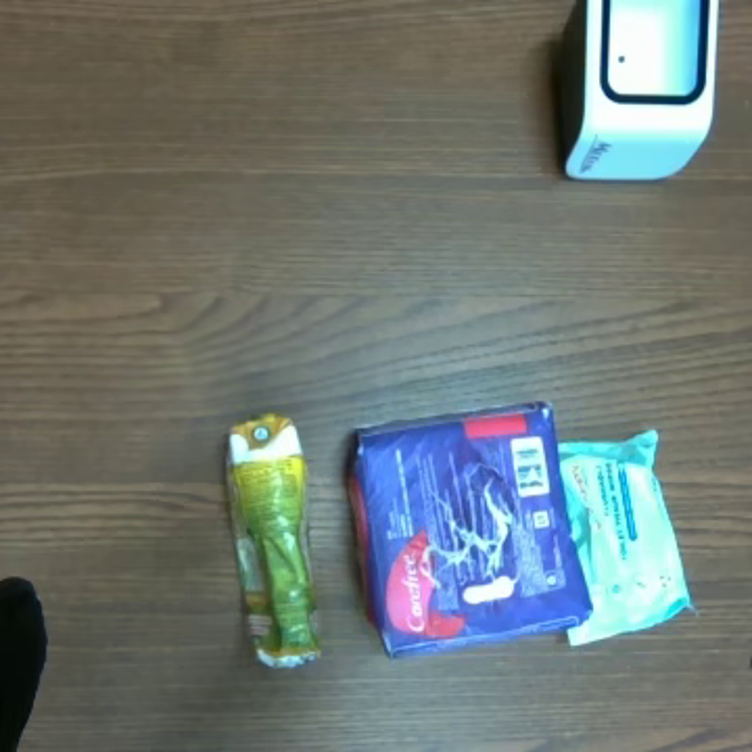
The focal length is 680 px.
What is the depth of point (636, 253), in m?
0.49
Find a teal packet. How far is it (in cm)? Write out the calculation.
Location: (623, 533)
Endpoints: (604, 443), (631, 630)
Apparent span = √((631 − 604)² + (630 − 443)²) = 189 px
Actual span ≈ 11.4 cm
Depth = focal length × actual span / apparent span = 680 × 11.4 / 189 = 41.0 cm
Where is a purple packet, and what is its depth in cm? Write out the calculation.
Location: (464, 546)
Endpoints: (448, 417), (484, 639)
Apparent span = √((484 − 448)² + (639 − 417)²) = 225 px
Actual span ≈ 12.5 cm
Depth = focal length × actual span / apparent span = 680 × 12.5 / 225 = 37.8 cm
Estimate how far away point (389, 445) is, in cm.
38.6
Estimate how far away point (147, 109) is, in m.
0.47
